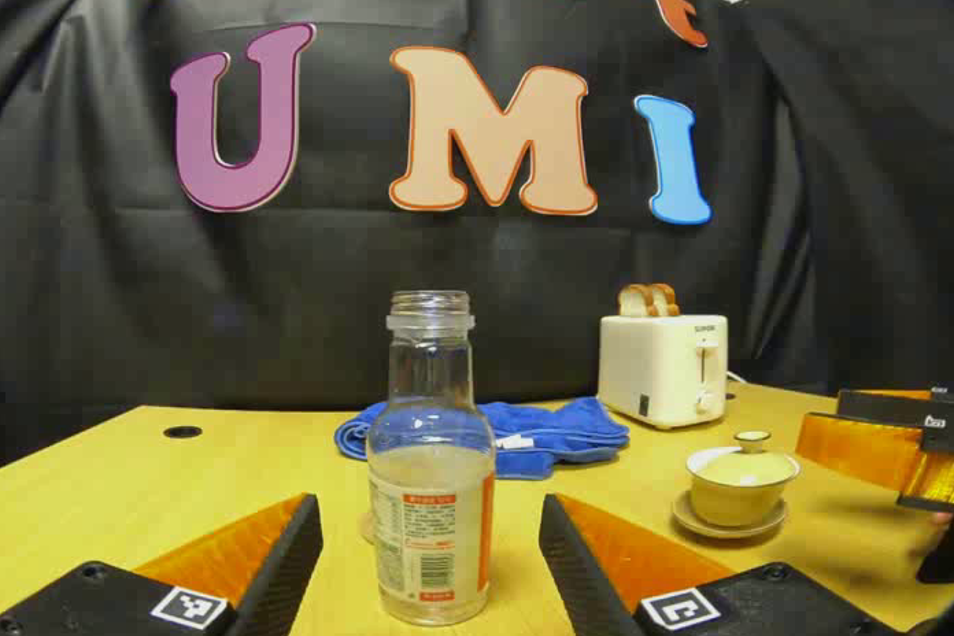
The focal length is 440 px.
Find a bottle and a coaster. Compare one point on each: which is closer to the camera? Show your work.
Bottle: at (429, 439), depth ≈ 16.8 cm
Coaster: at (686, 514), depth ≈ 23.5 cm
Comparison: 16.8 < 23.5
Closer to the camera: bottle
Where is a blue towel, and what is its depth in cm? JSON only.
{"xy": [539, 436], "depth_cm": 42.7}
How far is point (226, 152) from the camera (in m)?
0.560
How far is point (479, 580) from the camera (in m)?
0.176
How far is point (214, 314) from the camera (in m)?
0.598
